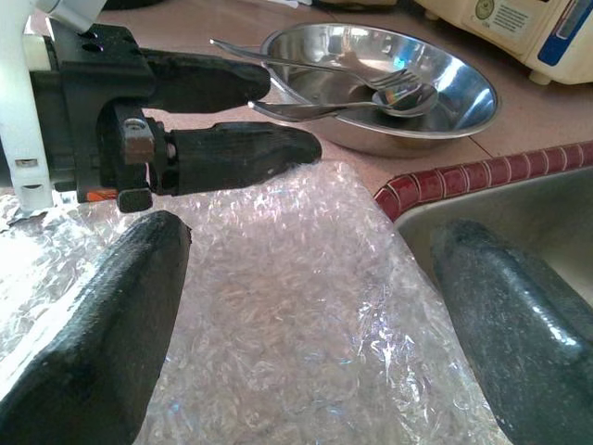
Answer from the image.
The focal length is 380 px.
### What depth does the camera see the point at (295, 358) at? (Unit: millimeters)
114

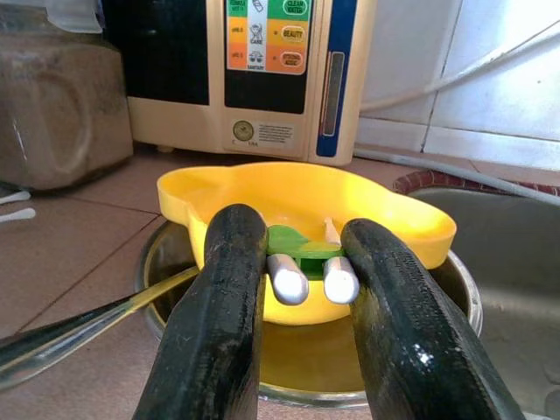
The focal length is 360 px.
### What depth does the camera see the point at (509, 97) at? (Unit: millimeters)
420

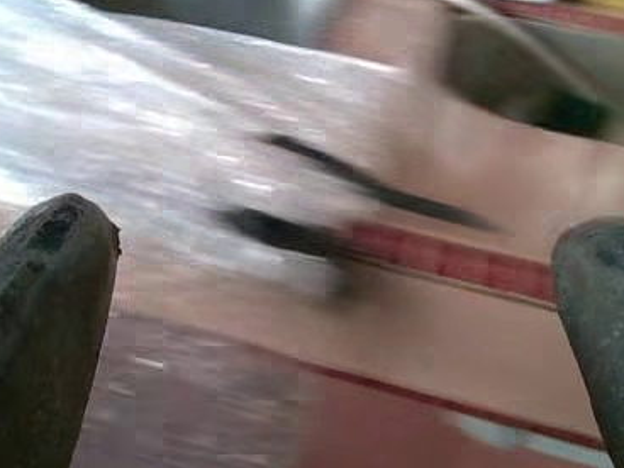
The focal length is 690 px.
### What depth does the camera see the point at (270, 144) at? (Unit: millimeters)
315

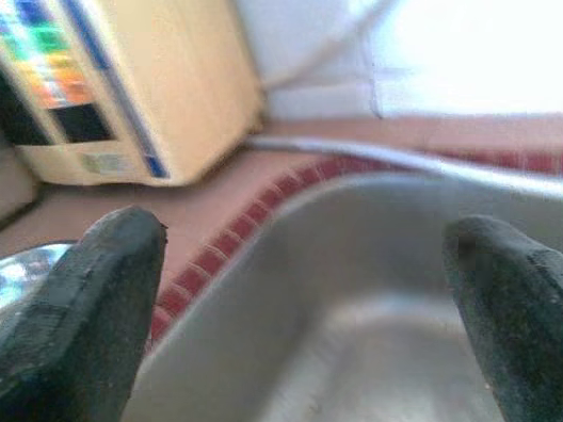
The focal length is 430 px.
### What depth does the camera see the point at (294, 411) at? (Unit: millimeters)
349

